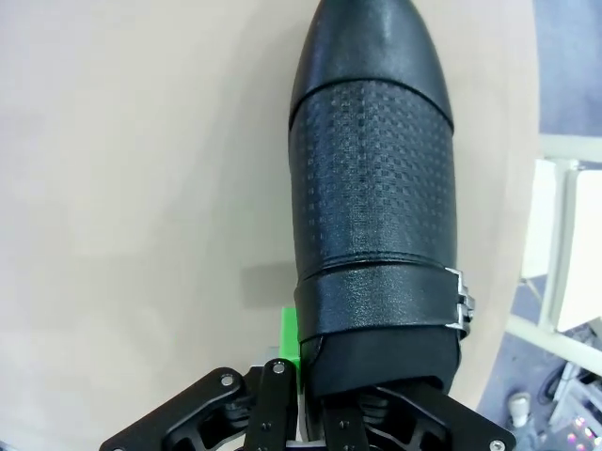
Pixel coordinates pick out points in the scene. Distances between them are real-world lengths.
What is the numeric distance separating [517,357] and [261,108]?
1.695 metres

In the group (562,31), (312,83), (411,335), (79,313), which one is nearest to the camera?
(411,335)

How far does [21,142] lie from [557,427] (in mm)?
2553

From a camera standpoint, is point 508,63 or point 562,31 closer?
point 508,63

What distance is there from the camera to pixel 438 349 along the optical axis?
0.340ft

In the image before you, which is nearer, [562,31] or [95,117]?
[95,117]

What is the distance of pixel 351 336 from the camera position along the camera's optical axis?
101 mm

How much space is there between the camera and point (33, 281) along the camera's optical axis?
0.647 feet

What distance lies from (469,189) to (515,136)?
2.07 inches

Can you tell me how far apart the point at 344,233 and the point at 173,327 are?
0.504 ft

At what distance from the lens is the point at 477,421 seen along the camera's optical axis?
3.01 inches

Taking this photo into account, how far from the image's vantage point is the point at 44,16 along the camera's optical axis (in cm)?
14.9

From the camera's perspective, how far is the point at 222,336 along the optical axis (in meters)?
0.215

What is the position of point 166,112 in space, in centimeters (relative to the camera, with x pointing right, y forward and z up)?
(-7.7, 17.7, 6.8)

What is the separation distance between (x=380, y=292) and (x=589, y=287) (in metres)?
0.656

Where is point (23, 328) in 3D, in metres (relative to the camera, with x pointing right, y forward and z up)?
(-0.229, 0.207, -0.080)

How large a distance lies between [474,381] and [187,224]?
0.255m

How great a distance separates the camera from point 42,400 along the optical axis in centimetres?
22.7

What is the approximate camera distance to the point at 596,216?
44.9 centimetres

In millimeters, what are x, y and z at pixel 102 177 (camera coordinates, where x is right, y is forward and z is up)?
(-122, 183, 33)

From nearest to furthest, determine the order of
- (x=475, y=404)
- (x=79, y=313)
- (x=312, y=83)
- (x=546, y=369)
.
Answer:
(x=312, y=83) < (x=79, y=313) < (x=475, y=404) < (x=546, y=369)

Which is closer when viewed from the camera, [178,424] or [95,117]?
[178,424]

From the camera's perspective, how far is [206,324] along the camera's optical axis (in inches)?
8.36
